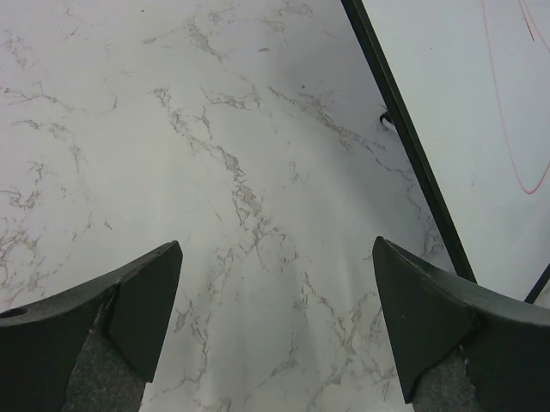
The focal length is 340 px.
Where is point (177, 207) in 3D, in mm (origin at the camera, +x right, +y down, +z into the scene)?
(-73, 0, 239)

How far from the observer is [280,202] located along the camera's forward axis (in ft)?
0.82

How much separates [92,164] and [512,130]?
0.907ft

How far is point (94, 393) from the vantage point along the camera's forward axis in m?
0.08

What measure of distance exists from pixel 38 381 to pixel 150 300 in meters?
0.05

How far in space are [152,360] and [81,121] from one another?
0.23 m

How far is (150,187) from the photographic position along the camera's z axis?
24.5 cm

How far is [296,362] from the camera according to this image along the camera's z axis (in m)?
0.20

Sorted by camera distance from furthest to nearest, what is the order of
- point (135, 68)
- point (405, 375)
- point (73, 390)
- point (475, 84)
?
point (135, 68) → point (475, 84) → point (405, 375) → point (73, 390)

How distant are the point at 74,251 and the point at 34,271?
24 mm

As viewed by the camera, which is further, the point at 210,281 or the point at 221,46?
the point at 221,46

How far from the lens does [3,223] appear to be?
0.22 m

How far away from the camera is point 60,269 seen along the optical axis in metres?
0.21

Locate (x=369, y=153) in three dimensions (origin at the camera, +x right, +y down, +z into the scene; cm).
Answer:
(7.5, -4.5, 28.1)

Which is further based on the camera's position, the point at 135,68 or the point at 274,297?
the point at 135,68

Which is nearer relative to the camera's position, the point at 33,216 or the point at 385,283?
the point at 385,283

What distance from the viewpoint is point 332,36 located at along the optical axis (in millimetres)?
356

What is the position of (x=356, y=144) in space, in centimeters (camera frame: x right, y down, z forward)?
(6.4, -5.3, 28.4)

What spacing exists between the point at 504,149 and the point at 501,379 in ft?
0.50

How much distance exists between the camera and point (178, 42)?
1.076ft

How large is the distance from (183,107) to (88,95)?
0.08m

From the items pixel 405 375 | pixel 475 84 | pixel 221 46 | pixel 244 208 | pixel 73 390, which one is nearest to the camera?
pixel 73 390

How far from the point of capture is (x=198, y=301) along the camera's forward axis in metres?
0.21
